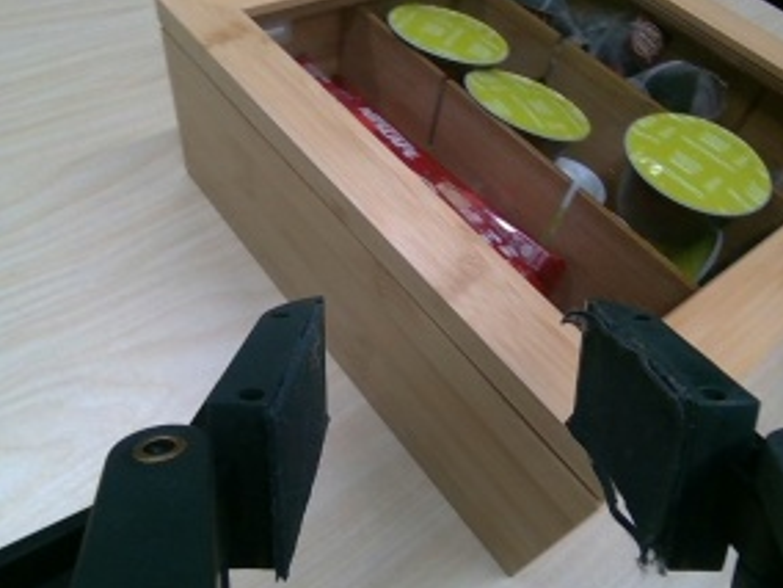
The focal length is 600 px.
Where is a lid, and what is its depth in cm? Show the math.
Location: (696, 161)
Endpoints: (630, 130), (768, 199)
Size in pixels = √((768 - 630)² + (199 - 130)²) = 154 px
Actual size ≈ 5.4 cm
Depth = focal length × actual size / size in pixels = 600 × 5.4 / 154 = 21.0 cm
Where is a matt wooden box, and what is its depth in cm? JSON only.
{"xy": [450, 343], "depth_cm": 16.3}
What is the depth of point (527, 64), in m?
0.286
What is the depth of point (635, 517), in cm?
8.3
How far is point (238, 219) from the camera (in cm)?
25.8
